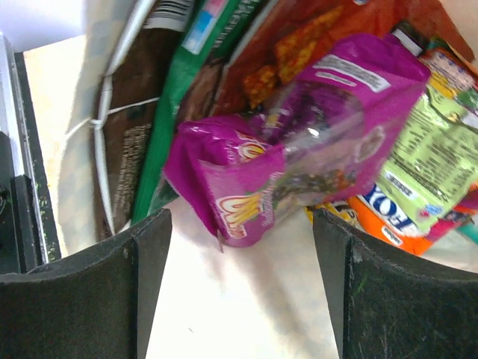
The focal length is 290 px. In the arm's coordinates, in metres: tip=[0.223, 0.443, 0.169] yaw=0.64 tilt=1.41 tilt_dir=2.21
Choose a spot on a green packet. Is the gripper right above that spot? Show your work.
Green packet: at (429, 172)
Going straight down, the gripper lands at: (242, 277)
Error right in the picture ≈ 0.146 m
Error up in the picture ≈ 0.059 m
Picture right, in the arm's axes = (cos(yaw), sin(yaw)) = (cos(0.64), sin(0.64)) = (0.802, 0.597)
Picture up, in the arm's axes = (-sin(yaw), cos(yaw)) = (-0.597, 0.802)
Move = error right * picture right + error up * picture up = 0.146 * (0.802, 0.597) + 0.059 * (-0.597, 0.802) = (0.082, 0.134) m
Target = tip + move = (0.223, 0.443) + (0.082, 0.134) = (0.305, 0.577) m
Length of the move = sqrt(0.082^2 + 0.134^2) = 0.157 m
Lined up (within 0.02 m)? 0.157 >= 0.02, so no
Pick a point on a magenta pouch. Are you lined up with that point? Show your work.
Magenta pouch: at (327, 131)
Going straight down, the gripper lands at: (242, 277)
Error right in the picture ≈ 0.050 m
Error up in the picture ≈ 0.052 m
Picture right, in the arm's axes = (cos(yaw), sin(yaw)) = (cos(0.64), sin(0.64)) = (0.802, 0.597)
Picture up, in the arm's axes = (-sin(yaw), cos(yaw)) = (-0.597, 0.802)
Move = error right * picture right + error up * picture up = 0.050 * (0.802, 0.597) + 0.052 * (-0.597, 0.802) = (0.009, 0.072) m
Target = tip + move = (0.223, 0.443) + (0.009, 0.072) = (0.232, 0.515) m
Length of the move = sqrt(0.009^2 + 0.072^2) = 0.073 m
Lined up (within 0.02 m)? 0.073 >= 0.02, so no
